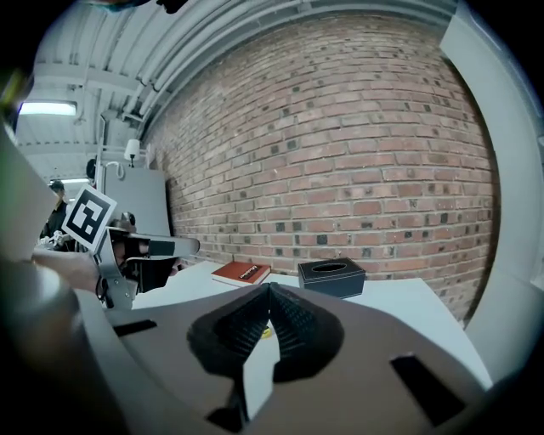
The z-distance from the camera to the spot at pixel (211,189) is 71.6 centimetres.
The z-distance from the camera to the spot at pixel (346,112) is 38.3 centimetres.
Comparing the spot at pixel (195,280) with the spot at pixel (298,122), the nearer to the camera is the spot at pixel (298,122).
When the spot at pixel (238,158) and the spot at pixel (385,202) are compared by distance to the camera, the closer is the spot at pixel (385,202).
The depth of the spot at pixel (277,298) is 9.4 centimetres.
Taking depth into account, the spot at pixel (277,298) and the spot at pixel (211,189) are 76.4 centimetres apart.
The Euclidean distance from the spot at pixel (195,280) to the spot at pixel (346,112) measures 100.6 centimetres.
